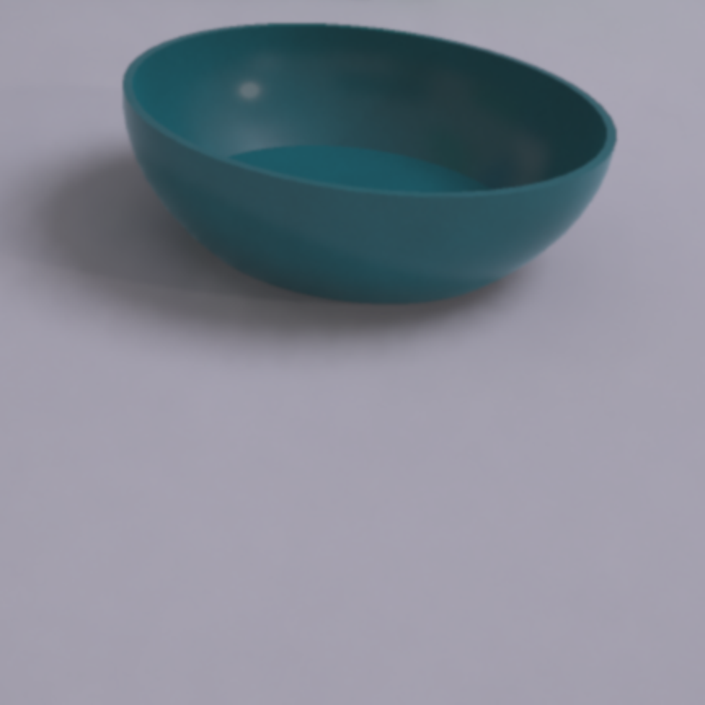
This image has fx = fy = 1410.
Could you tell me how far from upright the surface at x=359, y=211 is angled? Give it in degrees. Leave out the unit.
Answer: 6
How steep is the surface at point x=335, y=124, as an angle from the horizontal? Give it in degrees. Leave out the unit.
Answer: 52
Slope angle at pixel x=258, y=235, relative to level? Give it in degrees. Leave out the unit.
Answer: 65
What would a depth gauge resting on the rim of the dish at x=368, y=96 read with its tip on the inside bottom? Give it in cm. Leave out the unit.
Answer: 2
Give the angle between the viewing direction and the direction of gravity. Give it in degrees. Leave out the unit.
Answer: 61
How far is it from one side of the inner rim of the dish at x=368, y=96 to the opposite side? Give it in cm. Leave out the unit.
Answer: 8
